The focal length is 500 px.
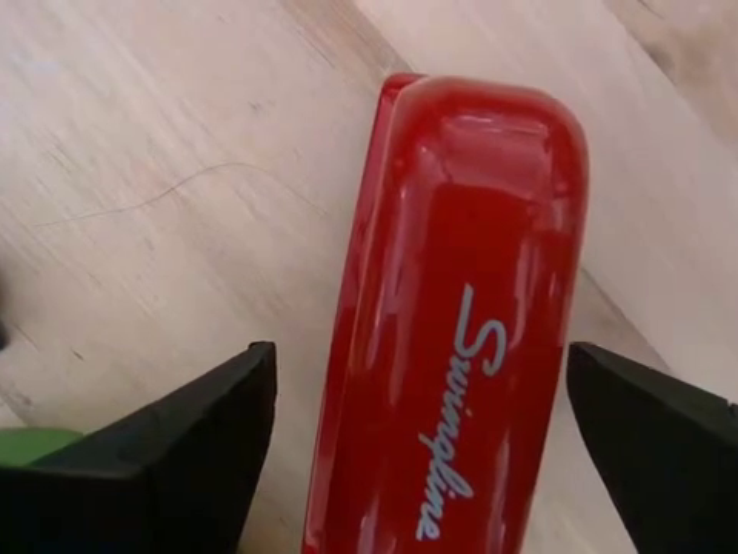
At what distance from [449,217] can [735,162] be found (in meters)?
0.099

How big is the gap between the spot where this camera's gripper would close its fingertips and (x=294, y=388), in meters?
0.040

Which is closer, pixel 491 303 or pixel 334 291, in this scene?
pixel 491 303

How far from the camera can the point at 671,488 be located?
0.072 metres

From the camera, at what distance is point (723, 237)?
123 millimetres

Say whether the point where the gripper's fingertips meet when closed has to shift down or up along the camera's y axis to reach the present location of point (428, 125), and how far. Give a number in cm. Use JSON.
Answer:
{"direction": "up", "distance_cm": 4.2}

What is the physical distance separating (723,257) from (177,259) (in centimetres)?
14.0

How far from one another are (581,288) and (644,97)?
1.96 inches

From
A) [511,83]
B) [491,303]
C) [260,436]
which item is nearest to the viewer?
[491,303]

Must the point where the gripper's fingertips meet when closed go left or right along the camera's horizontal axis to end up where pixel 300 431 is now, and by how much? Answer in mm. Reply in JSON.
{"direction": "left", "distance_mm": 31}

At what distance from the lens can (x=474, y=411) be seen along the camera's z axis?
68 millimetres

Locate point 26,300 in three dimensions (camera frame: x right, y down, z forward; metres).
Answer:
(-0.091, 0.006, 0.133)

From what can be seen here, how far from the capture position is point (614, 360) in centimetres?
9.0

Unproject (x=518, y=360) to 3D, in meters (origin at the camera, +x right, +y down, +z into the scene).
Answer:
(0.021, 0.012, 0.068)

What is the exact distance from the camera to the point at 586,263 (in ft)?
0.410

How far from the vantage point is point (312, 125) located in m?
0.126

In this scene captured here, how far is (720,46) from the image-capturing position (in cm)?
12.0

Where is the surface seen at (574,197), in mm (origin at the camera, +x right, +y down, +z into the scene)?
(29, -11, 69)

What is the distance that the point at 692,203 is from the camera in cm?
12.3

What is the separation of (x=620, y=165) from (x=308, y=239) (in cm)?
8.1

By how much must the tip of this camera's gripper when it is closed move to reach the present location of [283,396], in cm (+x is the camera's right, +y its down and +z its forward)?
(-3.5, 1.1, 2.2)

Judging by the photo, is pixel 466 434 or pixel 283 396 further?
pixel 283 396

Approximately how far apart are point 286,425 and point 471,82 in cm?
9.6

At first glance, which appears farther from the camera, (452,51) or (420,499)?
(452,51)

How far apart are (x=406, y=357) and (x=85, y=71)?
11.7 centimetres

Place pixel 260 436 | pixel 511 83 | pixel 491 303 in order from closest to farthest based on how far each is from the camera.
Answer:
pixel 491 303, pixel 260 436, pixel 511 83

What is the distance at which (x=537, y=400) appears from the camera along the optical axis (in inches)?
2.79
